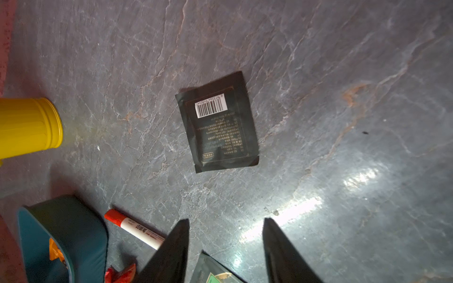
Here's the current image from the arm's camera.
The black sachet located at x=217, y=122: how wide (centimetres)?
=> 8 cm
